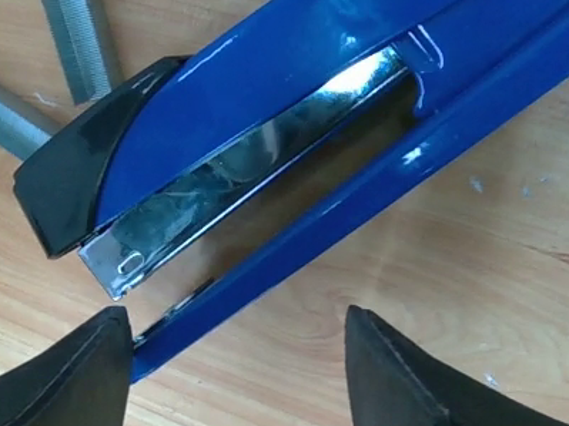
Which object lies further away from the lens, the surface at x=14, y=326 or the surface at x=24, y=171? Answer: The farther one is the surface at x=14, y=326.
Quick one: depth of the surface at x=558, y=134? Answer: Roughly 14.0 cm.
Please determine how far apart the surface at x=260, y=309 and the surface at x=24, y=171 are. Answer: About 7.4 cm, straight-line.
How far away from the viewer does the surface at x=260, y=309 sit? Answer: Roughly 17.5 cm from the viewpoint.
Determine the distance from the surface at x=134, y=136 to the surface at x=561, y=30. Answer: Estimated: 8.4 cm.
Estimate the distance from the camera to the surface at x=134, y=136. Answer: About 13.1 cm from the camera.
